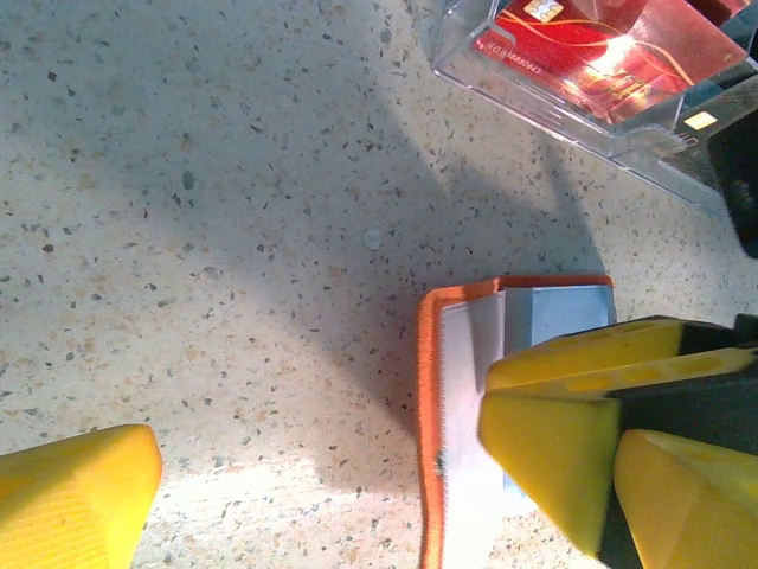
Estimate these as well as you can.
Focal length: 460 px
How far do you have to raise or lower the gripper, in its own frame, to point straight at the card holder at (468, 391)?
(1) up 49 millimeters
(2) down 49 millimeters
(2) down 49 millimeters
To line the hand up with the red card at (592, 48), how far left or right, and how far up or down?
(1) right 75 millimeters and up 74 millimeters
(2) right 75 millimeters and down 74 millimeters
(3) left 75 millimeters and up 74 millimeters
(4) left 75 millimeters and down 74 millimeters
(1) right 75 millimeters and up 74 millimeters
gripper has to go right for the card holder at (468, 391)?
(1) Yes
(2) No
(1) Yes
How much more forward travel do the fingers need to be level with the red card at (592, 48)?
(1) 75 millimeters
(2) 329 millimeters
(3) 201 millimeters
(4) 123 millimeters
(4) 123 millimeters
